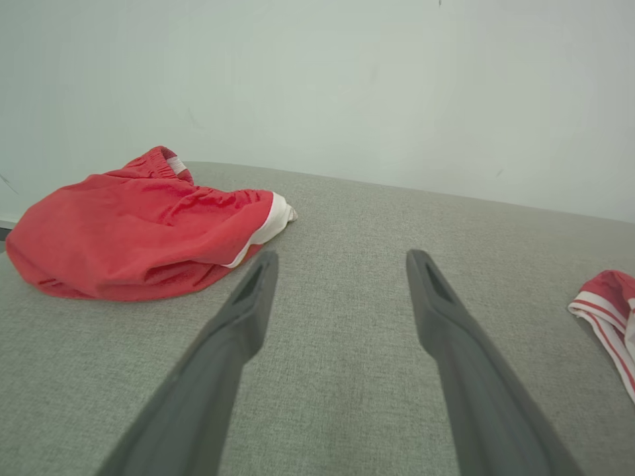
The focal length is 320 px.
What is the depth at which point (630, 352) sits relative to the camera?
205 mm

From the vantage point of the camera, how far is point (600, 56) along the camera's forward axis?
0.470m

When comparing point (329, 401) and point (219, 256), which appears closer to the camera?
point (329, 401)

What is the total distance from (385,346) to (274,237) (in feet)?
0.475

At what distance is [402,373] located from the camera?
0.192 metres

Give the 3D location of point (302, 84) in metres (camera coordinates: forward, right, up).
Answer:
(0.555, -0.025, 0.261)

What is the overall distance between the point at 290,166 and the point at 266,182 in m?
0.218

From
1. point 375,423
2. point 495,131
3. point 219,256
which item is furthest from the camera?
point 495,131

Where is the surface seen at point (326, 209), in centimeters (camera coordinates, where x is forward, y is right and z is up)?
(35.4, 1.0, 3.1)

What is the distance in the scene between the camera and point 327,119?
57.7 centimetres

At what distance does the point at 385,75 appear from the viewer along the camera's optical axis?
0.530m

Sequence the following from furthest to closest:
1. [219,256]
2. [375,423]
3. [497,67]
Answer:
1. [497,67]
2. [219,256]
3. [375,423]

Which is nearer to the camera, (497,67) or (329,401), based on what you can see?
(329,401)

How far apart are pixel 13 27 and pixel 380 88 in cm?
65.4

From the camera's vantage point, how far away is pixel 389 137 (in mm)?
576

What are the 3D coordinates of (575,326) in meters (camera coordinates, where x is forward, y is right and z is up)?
(0.225, 0.198, -0.068)

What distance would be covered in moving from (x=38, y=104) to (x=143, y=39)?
270 millimetres

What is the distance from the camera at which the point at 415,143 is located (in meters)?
0.575

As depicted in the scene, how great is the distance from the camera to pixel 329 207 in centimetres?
36.1

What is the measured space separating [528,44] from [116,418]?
26.36 inches

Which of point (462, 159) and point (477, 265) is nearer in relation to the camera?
point (477, 265)

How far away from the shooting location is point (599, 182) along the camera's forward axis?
22.02 inches

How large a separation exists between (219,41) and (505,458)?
2.100 feet
